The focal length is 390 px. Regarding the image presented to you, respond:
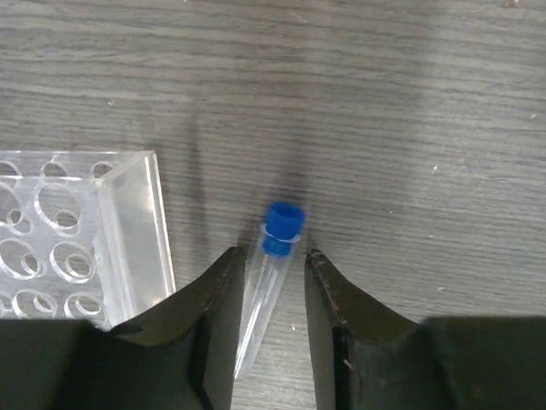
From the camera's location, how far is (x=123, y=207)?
14.1 cm

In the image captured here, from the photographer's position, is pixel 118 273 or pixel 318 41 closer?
pixel 318 41

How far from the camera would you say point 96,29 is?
4.96 inches

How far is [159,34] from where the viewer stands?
0.408 feet

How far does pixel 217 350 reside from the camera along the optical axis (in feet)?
0.273

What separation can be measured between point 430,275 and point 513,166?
1.91 inches

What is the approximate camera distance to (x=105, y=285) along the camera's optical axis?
156 mm

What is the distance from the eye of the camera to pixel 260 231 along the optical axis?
14.7 cm

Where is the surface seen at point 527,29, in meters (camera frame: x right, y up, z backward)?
(0.074, 0.051, -0.112)

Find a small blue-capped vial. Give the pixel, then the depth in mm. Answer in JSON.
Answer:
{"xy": [271, 264], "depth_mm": 150}

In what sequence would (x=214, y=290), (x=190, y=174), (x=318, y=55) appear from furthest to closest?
(x=190, y=174) → (x=318, y=55) → (x=214, y=290)

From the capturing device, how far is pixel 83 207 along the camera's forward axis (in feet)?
0.479

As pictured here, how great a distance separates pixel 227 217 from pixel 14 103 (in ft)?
0.279

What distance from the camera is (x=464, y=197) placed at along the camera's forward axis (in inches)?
5.28

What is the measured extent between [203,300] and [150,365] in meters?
0.046

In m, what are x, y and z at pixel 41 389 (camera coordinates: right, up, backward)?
(-0.018, -0.015, -0.031)

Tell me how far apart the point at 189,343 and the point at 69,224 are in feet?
0.358

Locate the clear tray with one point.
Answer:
(127, 233)

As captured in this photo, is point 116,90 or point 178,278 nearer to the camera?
point 116,90
